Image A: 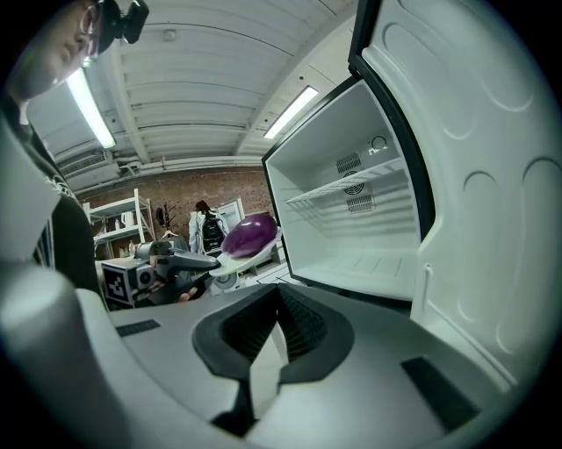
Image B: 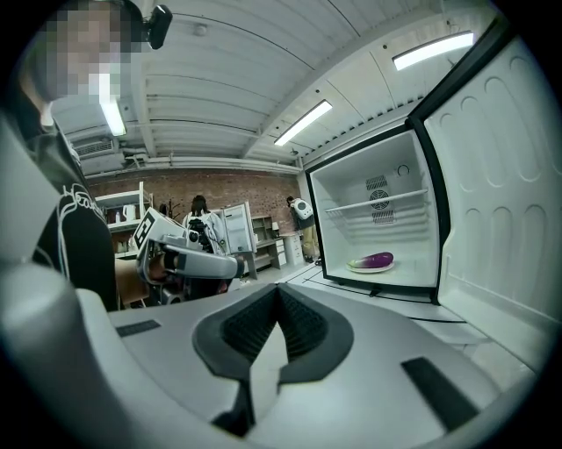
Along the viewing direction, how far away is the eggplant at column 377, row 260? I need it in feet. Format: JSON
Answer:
{"value_ft": 1.3}
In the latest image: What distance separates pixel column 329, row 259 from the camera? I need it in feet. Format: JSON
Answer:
{"value_ft": 1.6}
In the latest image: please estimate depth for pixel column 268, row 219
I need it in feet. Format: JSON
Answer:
{"value_ft": 10.4}
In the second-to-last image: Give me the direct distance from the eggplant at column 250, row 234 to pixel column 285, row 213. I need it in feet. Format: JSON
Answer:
{"value_ft": 1.0}
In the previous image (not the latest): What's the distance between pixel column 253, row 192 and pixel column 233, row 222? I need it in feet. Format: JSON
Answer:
{"value_ft": 4.4}
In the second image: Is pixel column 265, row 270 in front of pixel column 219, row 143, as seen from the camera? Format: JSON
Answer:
{"value": false}
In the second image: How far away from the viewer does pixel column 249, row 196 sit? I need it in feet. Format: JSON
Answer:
{"value_ft": 10.1}
